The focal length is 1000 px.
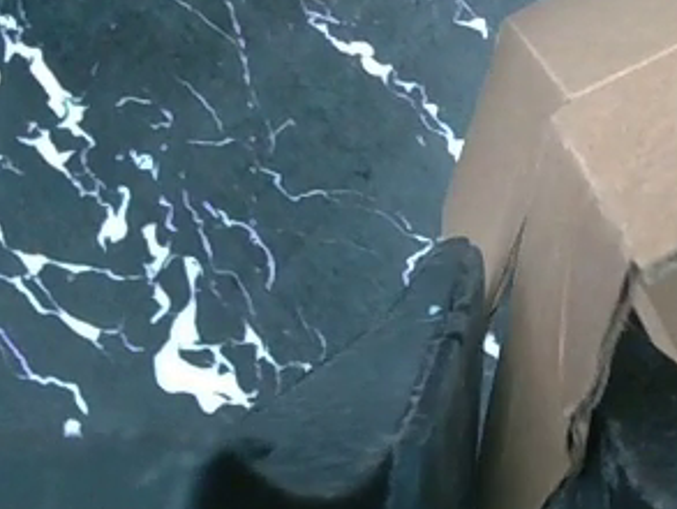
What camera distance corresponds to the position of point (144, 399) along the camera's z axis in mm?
392

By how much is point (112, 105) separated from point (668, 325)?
22.3cm

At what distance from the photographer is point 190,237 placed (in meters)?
0.39

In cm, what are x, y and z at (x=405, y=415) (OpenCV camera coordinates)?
(0.6, 1.3, 8.6)

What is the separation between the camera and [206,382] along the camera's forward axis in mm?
386

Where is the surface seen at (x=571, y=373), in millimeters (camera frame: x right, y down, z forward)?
(24, 12, 100)

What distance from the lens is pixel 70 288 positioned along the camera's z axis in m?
0.40

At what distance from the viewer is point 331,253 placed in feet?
1.23

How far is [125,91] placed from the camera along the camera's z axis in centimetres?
39.6

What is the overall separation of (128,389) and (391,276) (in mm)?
106

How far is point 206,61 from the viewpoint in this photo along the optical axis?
0.39 meters

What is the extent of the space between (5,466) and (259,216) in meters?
0.35

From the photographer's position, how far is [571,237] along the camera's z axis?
4.00 inches

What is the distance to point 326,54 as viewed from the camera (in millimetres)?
375

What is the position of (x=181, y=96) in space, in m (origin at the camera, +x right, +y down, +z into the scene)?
(-0.057, -0.060, 0.390)

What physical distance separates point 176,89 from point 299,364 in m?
0.11

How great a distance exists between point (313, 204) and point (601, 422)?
0.959ft
